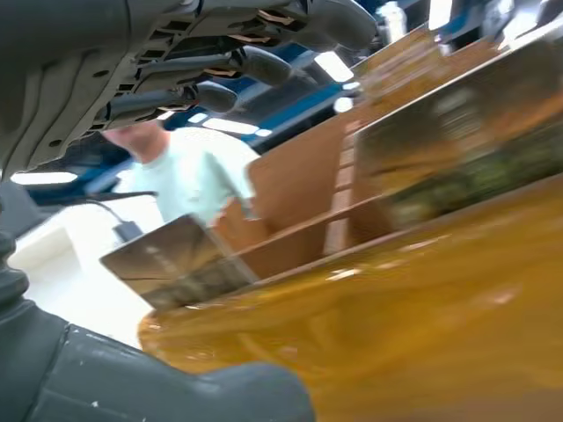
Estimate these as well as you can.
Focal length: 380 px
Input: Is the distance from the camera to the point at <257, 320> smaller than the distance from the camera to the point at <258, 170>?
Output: Yes
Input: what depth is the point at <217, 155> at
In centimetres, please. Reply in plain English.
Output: The camera is 99.0 centimetres from the point at <217, 155>.
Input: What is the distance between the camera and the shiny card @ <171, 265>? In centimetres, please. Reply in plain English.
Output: It's about 13.5 centimetres away.
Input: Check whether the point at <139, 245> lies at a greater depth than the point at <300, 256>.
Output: No
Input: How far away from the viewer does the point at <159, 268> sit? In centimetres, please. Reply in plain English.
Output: It's 13.8 centimetres away.
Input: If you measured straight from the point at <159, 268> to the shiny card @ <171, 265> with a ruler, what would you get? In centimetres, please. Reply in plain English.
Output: roughly 0.6 centimetres
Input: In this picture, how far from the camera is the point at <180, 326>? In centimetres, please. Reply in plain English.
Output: Looks like 14.3 centimetres.
